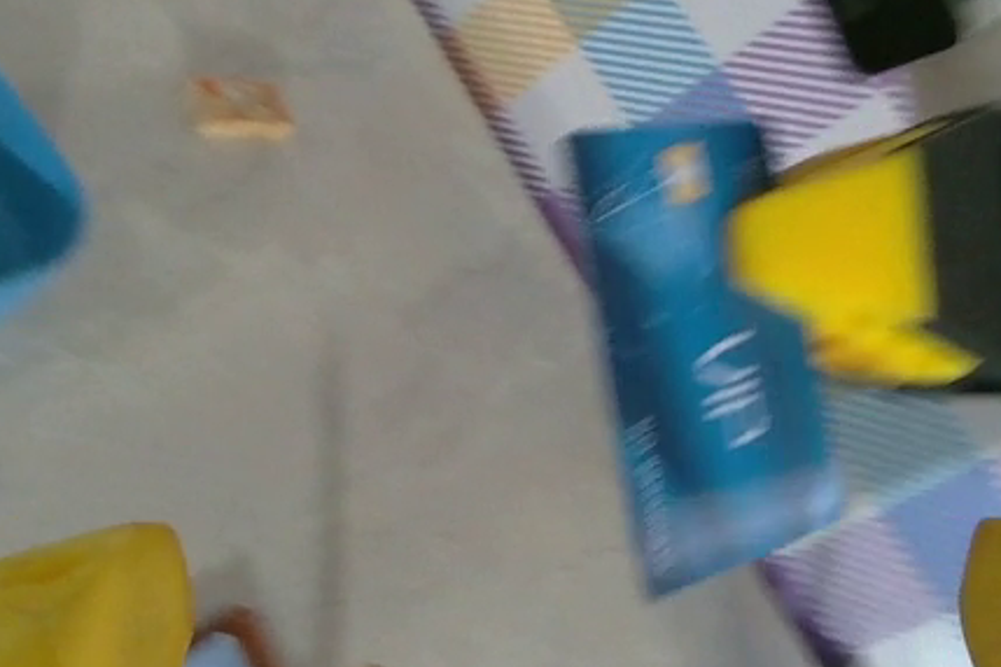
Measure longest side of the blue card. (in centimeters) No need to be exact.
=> 8
